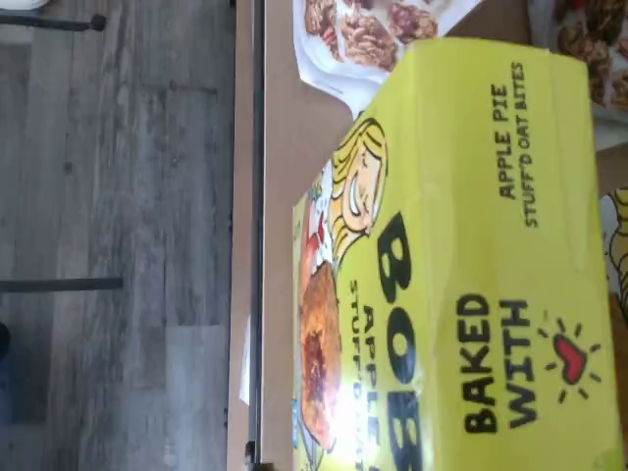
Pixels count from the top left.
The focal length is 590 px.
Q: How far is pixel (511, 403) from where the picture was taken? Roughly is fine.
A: 12 cm
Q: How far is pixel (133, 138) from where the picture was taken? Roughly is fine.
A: 102 cm
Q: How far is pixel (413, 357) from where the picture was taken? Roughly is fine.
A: 14 cm
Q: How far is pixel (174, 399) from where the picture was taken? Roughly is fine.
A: 93 cm
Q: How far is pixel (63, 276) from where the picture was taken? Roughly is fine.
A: 95 cm
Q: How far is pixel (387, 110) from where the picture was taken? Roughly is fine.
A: 16 cm
